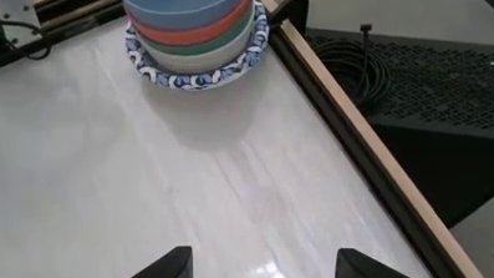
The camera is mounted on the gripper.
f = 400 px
The orange bowl located at x=188, y=38: how far in front of the fingers, along the direction the hand points?
a: 0.38m
b: 0.23m
c: 0.64m
a
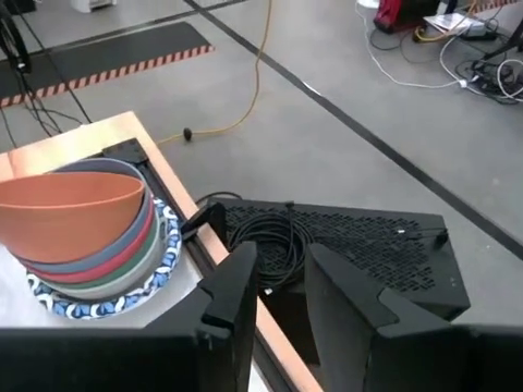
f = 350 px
The orange bowl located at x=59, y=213: how far in front of the fingers, along the direction the hand points?
a: 0.18m
b: 0.26m
a
